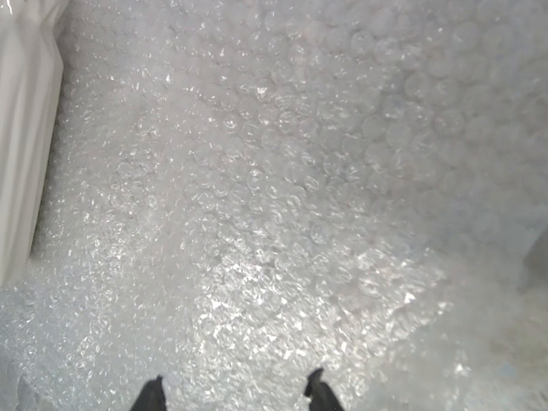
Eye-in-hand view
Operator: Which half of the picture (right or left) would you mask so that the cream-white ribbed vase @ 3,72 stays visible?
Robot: Right
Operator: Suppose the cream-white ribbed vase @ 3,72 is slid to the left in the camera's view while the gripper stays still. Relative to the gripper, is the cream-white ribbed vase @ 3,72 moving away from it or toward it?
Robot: Away from it
